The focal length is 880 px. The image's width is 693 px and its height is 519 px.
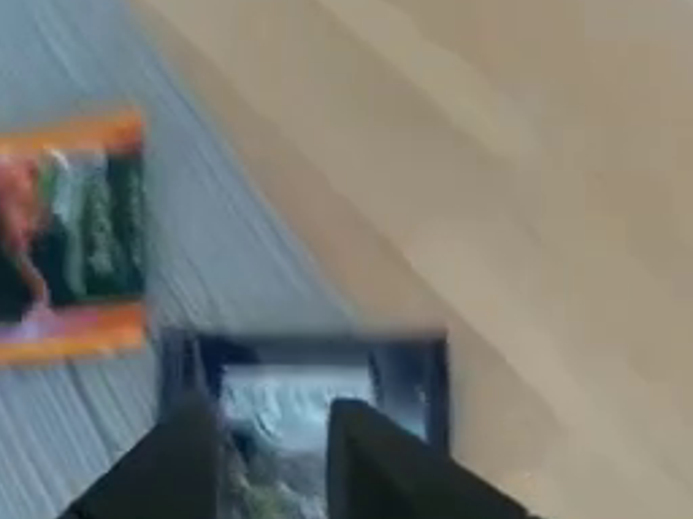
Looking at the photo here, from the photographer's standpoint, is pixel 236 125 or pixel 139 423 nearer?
pixel 139 423

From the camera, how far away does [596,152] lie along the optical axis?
0.705ft

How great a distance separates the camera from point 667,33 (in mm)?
226

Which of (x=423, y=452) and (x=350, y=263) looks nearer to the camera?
(x=423, y=452)

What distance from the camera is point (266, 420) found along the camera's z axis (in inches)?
7.60

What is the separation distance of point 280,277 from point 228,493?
2.05 inches

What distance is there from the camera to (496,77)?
22.5 centimetres

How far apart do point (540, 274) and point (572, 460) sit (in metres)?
0.041

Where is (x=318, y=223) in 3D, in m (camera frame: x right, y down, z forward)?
(-0.008, -0.009, 0.213)

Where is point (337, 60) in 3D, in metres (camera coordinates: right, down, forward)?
(-0.003, -0.051, 0.231)

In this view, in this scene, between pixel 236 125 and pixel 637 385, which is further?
pixel 236 125

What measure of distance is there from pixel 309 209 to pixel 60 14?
98 millimetres

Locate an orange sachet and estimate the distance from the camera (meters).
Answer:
(66, 217), 0.218 meters

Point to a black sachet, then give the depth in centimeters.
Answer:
[399,377], 19.4 centimeters

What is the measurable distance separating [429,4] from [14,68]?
0.114 m

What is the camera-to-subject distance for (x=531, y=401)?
19.2 centimetres

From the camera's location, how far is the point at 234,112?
8.97 inches

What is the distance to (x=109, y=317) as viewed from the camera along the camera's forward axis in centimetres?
20.6

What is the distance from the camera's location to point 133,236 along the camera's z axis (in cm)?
21.4
